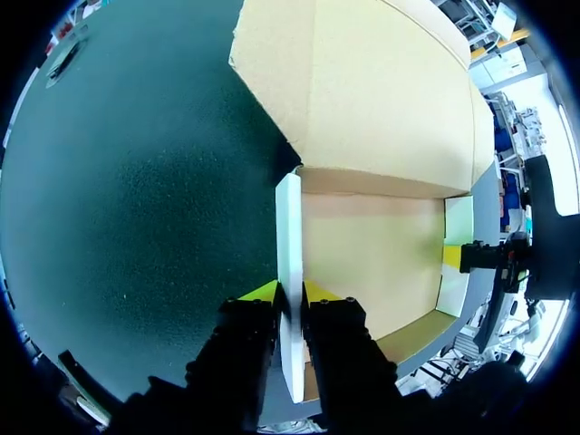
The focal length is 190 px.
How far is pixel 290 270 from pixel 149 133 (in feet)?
0.406

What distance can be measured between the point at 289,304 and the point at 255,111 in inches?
4.71

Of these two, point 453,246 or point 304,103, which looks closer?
point 304,103

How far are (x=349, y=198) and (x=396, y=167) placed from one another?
4.6 centimetres

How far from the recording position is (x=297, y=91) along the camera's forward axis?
6.4 centimetres

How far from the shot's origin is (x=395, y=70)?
0.070 meters

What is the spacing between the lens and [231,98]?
110 mm

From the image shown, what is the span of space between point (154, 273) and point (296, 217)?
9.5 centimetres

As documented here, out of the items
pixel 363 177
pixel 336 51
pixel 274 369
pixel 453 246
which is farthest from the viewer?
pixel 453 246

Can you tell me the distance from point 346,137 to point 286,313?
0.091 metres

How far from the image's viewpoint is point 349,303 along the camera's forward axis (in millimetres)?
77

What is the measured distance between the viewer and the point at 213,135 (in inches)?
4.18

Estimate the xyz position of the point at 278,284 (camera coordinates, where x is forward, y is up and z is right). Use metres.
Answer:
(0.103, -0.041, -0.007)

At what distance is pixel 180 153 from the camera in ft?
0.329

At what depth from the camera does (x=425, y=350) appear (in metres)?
0.164

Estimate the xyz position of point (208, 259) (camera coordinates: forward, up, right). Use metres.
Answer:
(0.104, -0.028, -0.049)

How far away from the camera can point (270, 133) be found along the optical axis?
0.117 meters

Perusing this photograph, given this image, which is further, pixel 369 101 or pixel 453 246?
pixel 453 246

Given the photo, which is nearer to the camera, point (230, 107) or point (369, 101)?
point (369, 101)

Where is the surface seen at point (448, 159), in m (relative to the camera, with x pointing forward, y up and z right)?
(0.100, 0.039, 0.113)

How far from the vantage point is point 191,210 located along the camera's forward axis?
0.102 metres

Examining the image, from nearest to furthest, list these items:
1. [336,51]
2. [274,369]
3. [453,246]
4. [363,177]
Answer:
1. [336,51]
2. [363,177]
3. [274,369]
4. [453,246]

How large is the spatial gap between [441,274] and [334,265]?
15.3 centimetres
